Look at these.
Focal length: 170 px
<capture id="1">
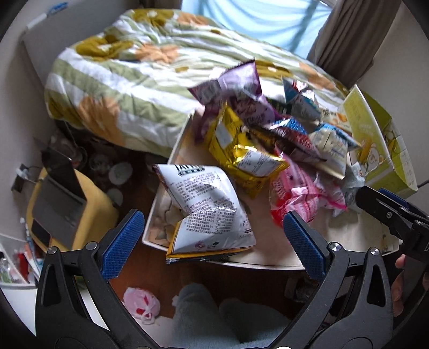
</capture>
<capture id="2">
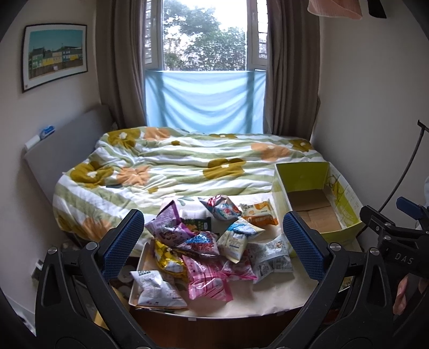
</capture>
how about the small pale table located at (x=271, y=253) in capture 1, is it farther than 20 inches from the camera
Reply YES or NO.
NO
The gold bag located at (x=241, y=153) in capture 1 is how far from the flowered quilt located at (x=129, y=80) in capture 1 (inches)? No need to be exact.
26
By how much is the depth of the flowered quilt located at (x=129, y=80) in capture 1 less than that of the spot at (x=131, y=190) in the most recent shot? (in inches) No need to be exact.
13
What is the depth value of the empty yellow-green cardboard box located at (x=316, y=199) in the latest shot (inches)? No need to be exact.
22
